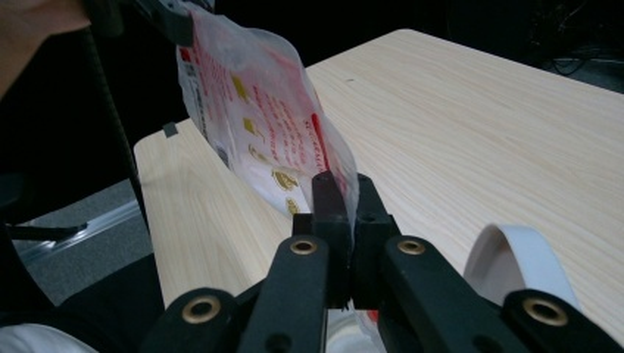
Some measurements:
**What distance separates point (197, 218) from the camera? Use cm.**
38.8

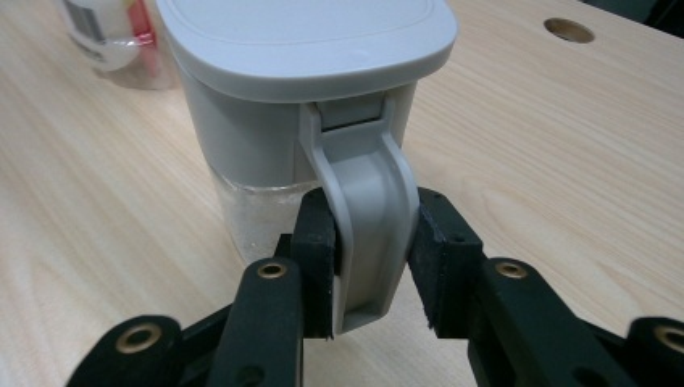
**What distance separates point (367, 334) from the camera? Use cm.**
15.2

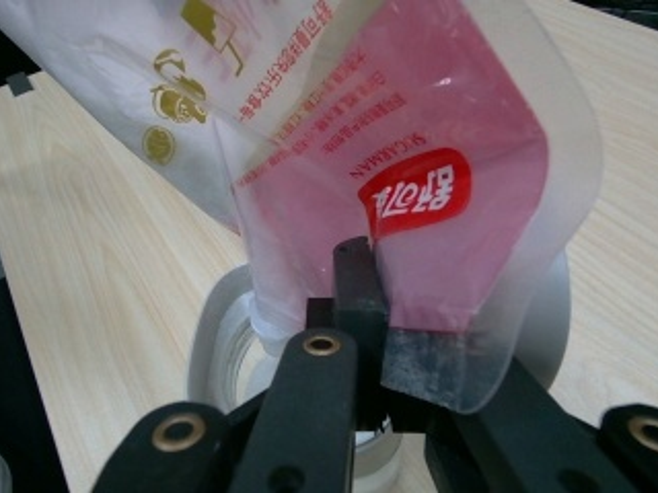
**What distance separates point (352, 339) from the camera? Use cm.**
7.3

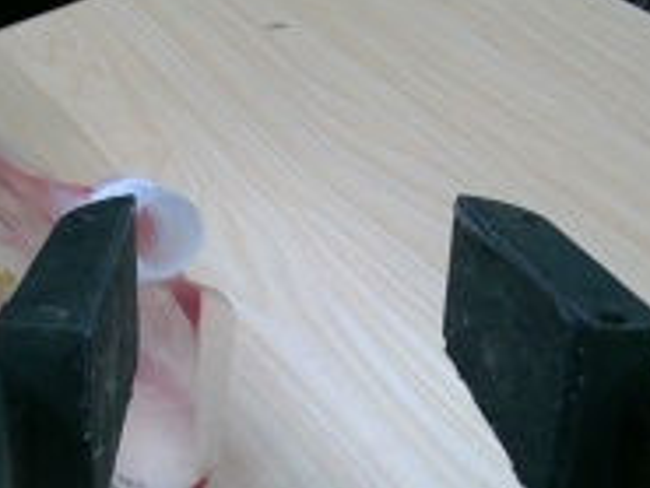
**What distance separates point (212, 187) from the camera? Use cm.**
41.2

